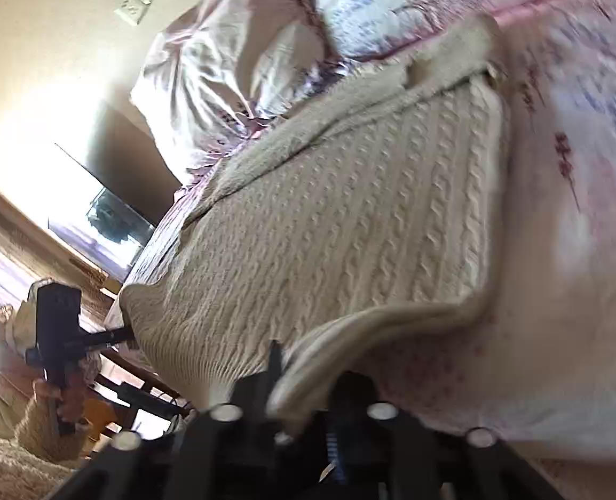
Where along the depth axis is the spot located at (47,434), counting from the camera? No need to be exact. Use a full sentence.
The estimated depth of the spot located at (47,434) from the camera is 0.30 metres.
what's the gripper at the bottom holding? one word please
knitwear
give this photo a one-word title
folding
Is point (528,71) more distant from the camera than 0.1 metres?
yes
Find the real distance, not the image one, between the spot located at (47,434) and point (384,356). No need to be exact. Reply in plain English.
Straight-line distance, the spot located at (47,434) to point (384,356): 0.48 metres.
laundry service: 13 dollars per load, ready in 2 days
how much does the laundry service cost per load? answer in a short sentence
it costs 13 dollars per load.
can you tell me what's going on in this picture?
a beige cable-knit garment is laid out on a bed with floral bedding, with its bottom edge lifted by one gripper in front and another held by a person on the left.
